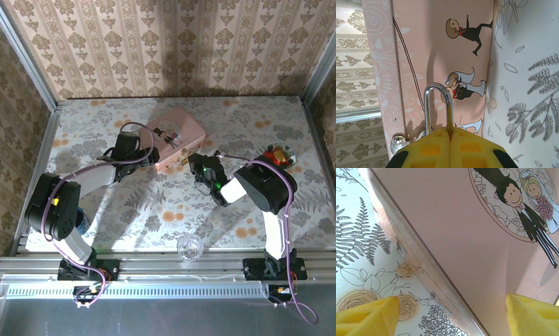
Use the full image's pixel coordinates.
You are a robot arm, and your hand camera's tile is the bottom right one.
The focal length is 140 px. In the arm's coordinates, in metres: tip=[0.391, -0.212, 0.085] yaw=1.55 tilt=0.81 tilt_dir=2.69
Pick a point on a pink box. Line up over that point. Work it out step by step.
Pink box: at (475, 238)
Going straight down, the gripper lands at: (451, 302)
Offset right in the image ≈ 0.013 m
Offset up in the image ≈ 0.043 m
Image right, in the arm's axes = (cos(yaw), sin(yaw)) = (cos(1.55), sin(1.55)) = (0.021, 1.000)
Image up, in the arm's axes = (-sin(yaw), cos(yaw)) = (-1.000, 0.021)
Move = offset right × image right + offset up × image up = 0.013 × (0.021, 1.000) + 0.043 × (-1.000, 0.021) = (-0.043, 0.014) m
New position = tip + move = (0.391, -0.212) + (-0.043, 0.014) = (0.348, -0.198) m
Length of the move = √((-0.043)² + 0.014²) = 0.045 m
Lined up before the move (within 0.02 m)? 0.045 ≥ 0.02, so no
